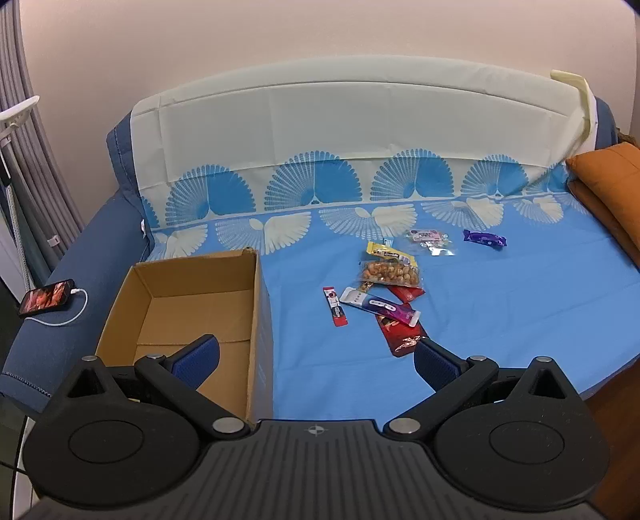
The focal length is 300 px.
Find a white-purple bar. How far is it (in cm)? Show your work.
Position in the image: (380, 307)
Opposite edges: (342, 293), (418, 320)
Span in the image = √((418 - 342)² + (320 - 293)²) = 81 px
True span ≈ 16.3 cm
Depth = focal length · true span / span in the image = 300 · 16.3 / 81 = 60.4 cm
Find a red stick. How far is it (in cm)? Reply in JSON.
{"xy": [335, 307], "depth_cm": 59.5}
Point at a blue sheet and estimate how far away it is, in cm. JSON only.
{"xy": [500, 320], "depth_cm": 51.5}
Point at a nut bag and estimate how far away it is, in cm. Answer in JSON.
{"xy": [390, 273], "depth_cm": 61.8}
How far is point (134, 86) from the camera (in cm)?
70.1
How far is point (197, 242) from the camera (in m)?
0.801
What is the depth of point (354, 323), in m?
0.561
